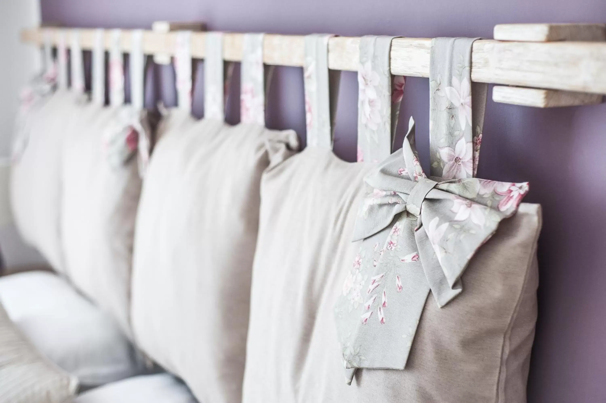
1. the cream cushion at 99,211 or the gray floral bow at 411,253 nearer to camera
Checking the cream cushion at 99,211 against the gray floral bow at 411,253, the one with less depth is the gray floral bow.
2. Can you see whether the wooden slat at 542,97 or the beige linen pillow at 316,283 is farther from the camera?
Ranking the wooden slat at 542,97 and the beige linen pillow at 316,283 by depth, the farther comes out as the beige linen pillow.
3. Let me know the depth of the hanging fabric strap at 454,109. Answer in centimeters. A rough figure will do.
Looking through the camera, the hanging fabric strap at 454,109 is about 115 centimeters away.
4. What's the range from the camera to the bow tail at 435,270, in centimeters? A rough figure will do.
The bow tail at 435,270 lies at roughly 108 centimeters from the camera.
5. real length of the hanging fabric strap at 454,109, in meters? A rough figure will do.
Lengthwise, the hanging fabric strap at 454,109 comes in at around 0.17 meters.
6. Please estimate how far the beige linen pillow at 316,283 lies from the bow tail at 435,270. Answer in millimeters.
Between the beige linen pillow at 316,283 and the bow tail at 435,270, the distance is 236 millimeters.
